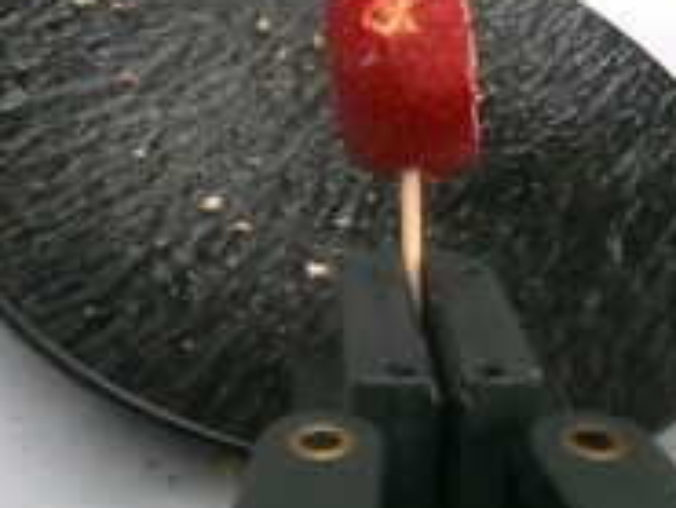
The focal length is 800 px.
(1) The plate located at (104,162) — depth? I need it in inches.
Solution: 7.3 in.
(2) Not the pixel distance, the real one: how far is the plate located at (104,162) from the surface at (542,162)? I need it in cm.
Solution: 11.8 cm.
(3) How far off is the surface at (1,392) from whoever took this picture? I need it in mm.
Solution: 154 mm.
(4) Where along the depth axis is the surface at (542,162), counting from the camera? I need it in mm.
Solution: 223 mm.
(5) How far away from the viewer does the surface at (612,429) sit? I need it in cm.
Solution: 7.2 cm.
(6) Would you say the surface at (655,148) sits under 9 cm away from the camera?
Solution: No.
